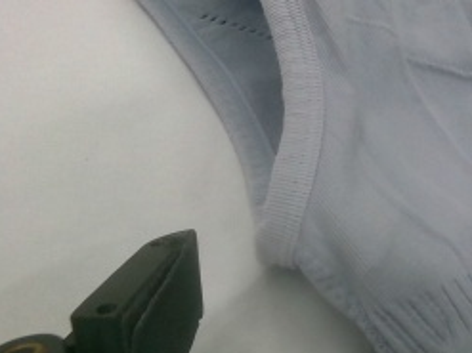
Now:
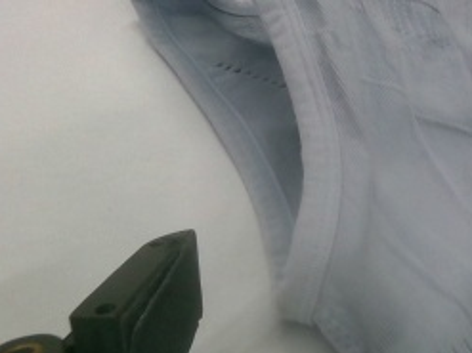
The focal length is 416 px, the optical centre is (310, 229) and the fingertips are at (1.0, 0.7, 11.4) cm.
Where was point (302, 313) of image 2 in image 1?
[283, 255]
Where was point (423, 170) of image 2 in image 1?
[414, 114]
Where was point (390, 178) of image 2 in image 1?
[379, 121]
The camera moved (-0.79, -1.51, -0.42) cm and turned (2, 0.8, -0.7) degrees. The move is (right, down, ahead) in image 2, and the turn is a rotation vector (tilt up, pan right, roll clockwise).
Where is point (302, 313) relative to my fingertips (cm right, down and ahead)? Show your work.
In image 1: (283, 255)
Lens distortion: small
With the camera's turn undone = (283, 255) rotated by (-2, -0.8, 0.7) degrees = (277, 269)
Parallax in y = 269 - 313 = -44 px
Pixels from centre = 269 - 229 = 40 px
Depth = (focal length * move down - pixels from centre * move ahead) / parallax = (416 * (-1.51) - 40 * (-0.42)) / (-44) = (-628.16 - (-16.8)) / (-44) = -611.36 / (-44) = 13.9 cm
Right of the camera = (x - centre x) * depth / focal length = (302 - 310) * 13.9 / 416 = -0.3 cm
Down from the camera = (y - centre y) * depth / focal length = (313 - 229) * 13.9 / 416 = 2.8 cm
From the fingertips = (right, down, depth) - fingertips = (-0.3, 2.8, 13.9) - (1.0, 0.7, 11.4) = (-1.3, 2.1, 2.5) cm
Is that point where the fingertips would close? no
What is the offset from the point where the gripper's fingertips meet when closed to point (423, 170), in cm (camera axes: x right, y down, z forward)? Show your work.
In image 1: (414, 114)
Lens distortion: small
With the camera's turn undone = (414, 114) rotated by (-2, -0.8, 0.7) degrees = (408, 131)
Parallax in y = 131 - 170 = -39 px
Pixels from centre = 131 - 229 = -98 px
Depth = (focal length * move down - pixels from centre * move ahead) / parallax = (416 * (-1.51) - (-98) * (-0.42)) / (-39) = (-628.16 - 41.16) / (-39) = -669.32 / (-39) = 17.2 cm
Right of the camera = (x - centre x) * depth / focal length = (423 - 310) * 17.2 / 416 = 4.7 cm
Down from the camera = (y - centre y) * depth / focal length = (170 - 229) * 17.2 / 416 = -2.4 cm
From the fingertips = (right, down, depth) - fingertips = (4.7, -2.4, 17.2) - (1.0, 0.7, 11.4) = (3.7, -3.1, 5.8) cm
Is that point where the fingertips would close? no
